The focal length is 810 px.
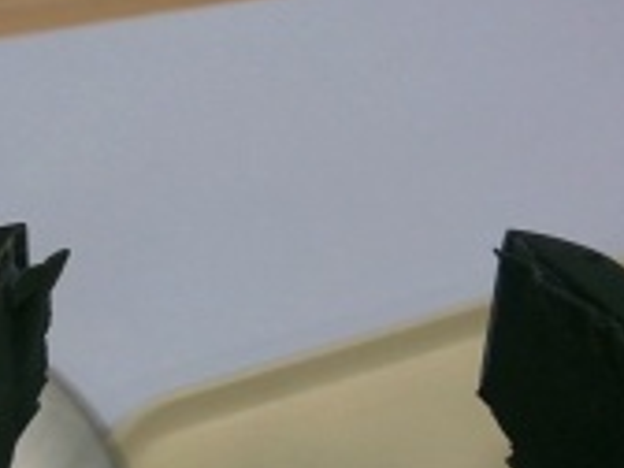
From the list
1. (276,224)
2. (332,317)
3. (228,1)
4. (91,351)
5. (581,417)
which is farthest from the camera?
(228,1)

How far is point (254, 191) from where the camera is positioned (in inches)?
12.69

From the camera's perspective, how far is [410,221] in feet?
1.070

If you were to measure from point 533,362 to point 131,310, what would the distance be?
0.192m

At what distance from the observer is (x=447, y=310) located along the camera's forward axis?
27.7 cm

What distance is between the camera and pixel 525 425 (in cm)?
9.8

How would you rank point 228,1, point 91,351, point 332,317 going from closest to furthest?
point 91,351 < point 332,317 < point 228,1

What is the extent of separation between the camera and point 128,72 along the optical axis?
0.365 metres

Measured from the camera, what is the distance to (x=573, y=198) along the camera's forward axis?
0.354 m

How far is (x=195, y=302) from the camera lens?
0.276m

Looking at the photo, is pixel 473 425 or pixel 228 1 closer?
pixel 473 425

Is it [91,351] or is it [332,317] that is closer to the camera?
[91,351]

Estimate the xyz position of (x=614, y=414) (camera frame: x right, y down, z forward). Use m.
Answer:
(0.029, 0.018, 0.084)

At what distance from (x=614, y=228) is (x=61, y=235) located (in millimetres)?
219

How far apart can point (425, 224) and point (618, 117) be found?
5.34 inches

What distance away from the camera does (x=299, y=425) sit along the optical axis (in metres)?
0.245

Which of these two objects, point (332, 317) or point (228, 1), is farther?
point (228, 1)

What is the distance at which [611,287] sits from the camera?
91 millimetres

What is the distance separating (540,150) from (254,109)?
0.417ft

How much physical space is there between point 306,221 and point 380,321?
5.3cm

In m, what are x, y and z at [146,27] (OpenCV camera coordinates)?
(-0.083, -0.102, 0.395)

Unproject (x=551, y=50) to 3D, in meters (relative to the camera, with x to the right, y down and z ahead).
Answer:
(0.120, -0.094, 0.438)
